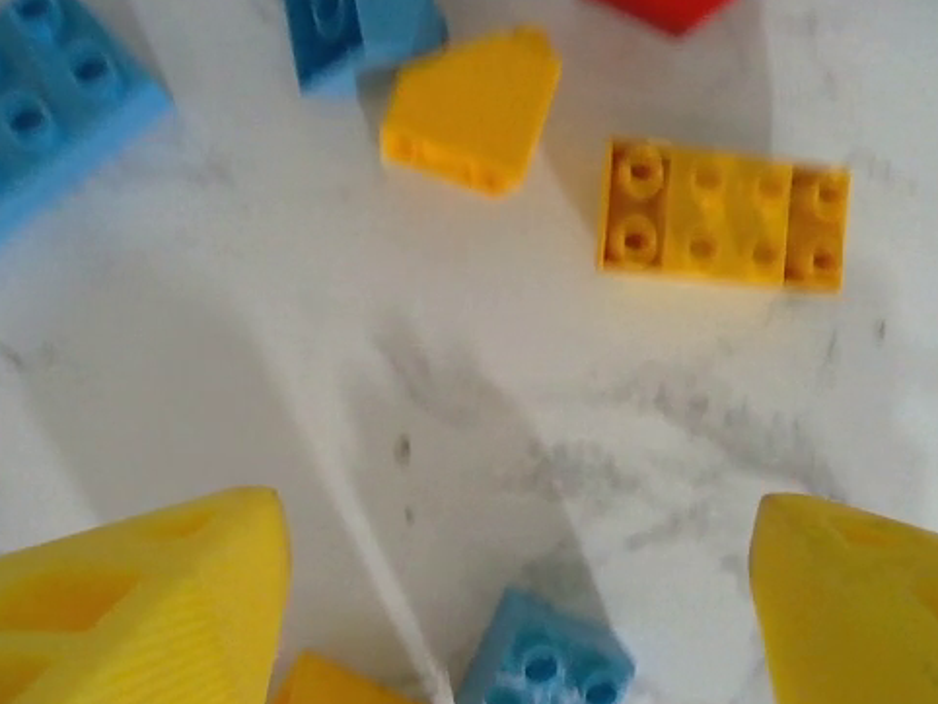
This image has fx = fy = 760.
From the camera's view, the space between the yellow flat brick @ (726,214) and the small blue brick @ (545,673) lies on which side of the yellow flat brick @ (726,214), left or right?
left

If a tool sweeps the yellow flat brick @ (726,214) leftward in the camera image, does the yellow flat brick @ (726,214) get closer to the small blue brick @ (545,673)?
yes

